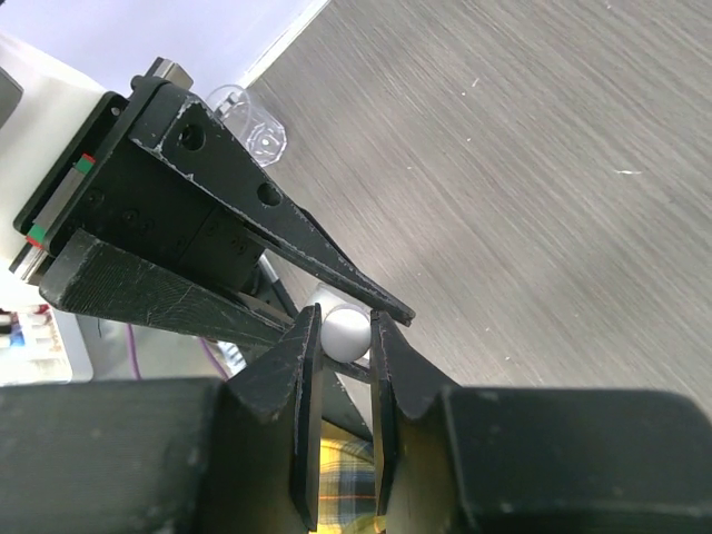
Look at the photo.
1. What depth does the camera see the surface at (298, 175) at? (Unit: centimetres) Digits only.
57.4
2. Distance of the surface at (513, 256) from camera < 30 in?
yep
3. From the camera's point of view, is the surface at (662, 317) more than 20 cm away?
yep
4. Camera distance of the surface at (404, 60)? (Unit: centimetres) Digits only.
52.9
